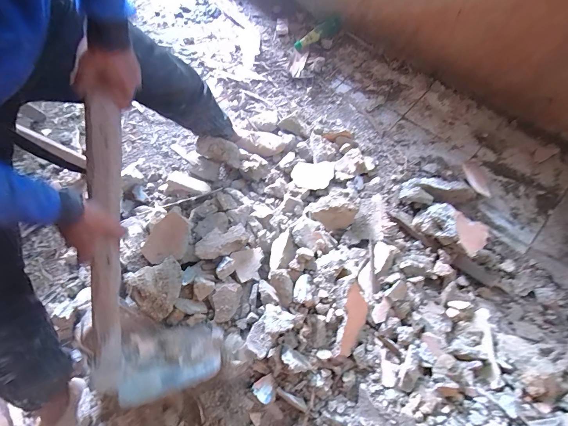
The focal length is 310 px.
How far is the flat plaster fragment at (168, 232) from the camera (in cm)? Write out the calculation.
Edges: (146, 259), (189, 222)
Physical size ≈ 14.0 cm
Size in the image = √((189 − 146)² + (259 − 222)²) = 57 px
Distance from the camera = focal length × physical size / size in the image = 310 × 14.0 / 57 = 76.1 cm
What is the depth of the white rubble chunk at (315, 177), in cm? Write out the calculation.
Edges: (290, 177), (334, 175)
Physical size ≈ 15.2 cm
Size in the image = √((334 − 290)² + (177 − 175)²) = 44 px
Distance from the camera = focal length × physical size / size in the image = 310 × 15.2 / 44 = 107.1 cm
